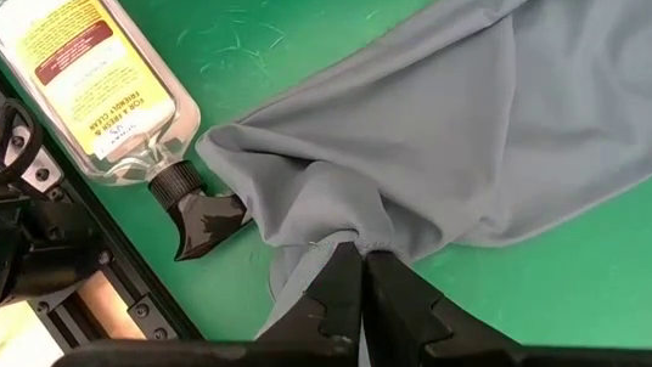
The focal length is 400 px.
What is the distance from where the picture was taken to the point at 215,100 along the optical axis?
293 mm

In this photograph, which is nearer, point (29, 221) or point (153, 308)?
point (29, 221)

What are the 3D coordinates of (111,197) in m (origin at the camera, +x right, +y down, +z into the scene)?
(-0.161, 0.010, 0.288)

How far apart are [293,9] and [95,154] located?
6.85 inches

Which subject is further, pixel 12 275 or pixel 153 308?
pixel 153 308

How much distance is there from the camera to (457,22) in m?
0.256

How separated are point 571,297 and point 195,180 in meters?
0.267

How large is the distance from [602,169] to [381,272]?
252mm

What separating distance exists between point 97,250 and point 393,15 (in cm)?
26.6

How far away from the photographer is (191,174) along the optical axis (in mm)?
257

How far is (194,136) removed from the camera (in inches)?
10.72

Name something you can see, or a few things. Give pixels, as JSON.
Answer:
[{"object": "clear bottle", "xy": [89, 73]}]

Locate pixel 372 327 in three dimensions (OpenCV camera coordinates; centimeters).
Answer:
(1.0, 3.1, 8.4)

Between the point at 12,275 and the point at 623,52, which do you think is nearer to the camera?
the point at 12,275

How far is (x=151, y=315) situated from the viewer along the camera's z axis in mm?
256

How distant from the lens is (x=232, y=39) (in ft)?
0.972

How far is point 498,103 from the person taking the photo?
262 millimetres

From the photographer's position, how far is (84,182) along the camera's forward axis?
0.283 m
